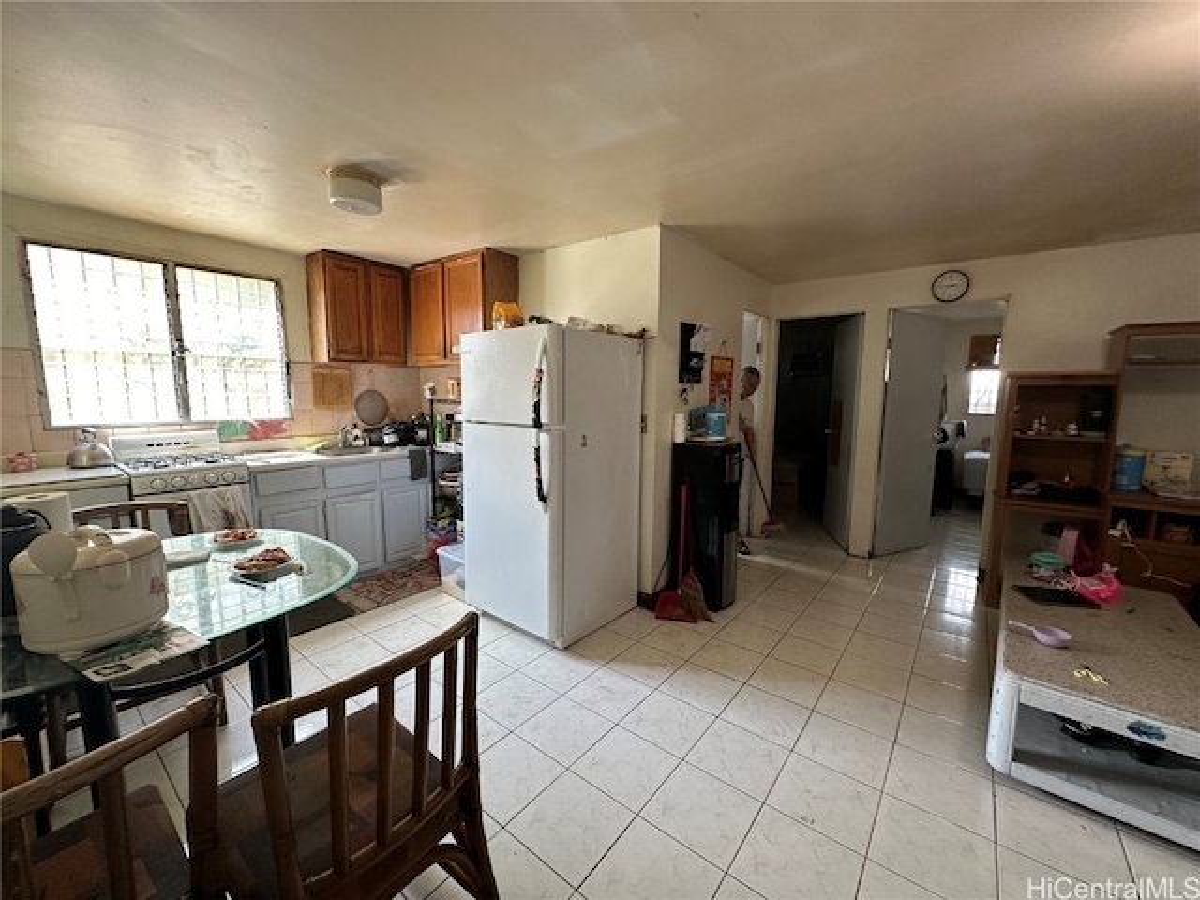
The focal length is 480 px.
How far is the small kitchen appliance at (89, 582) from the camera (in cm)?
110.9
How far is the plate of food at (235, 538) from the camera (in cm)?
191.3
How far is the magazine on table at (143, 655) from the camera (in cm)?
113.1
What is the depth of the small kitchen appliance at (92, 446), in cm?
276.0
